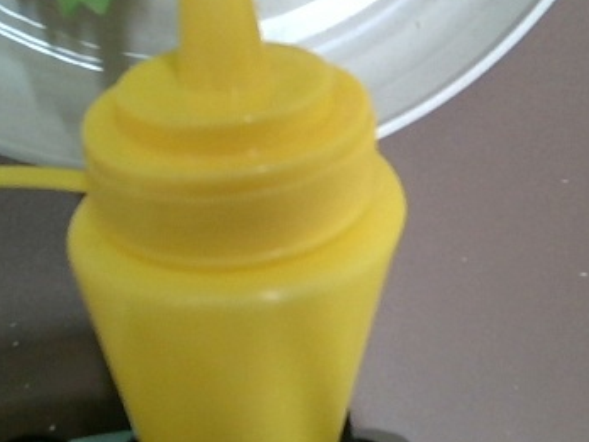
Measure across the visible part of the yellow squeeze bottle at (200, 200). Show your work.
Physical size ~ 4.1 cm
Opposite edges: (87, 170), (391, 253)
Size in the image = sqrt((391 - 87)**2 + (253 - 170)**2) = 315 px
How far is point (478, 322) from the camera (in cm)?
23.3
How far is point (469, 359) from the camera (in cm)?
24.0
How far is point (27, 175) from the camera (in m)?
0.164
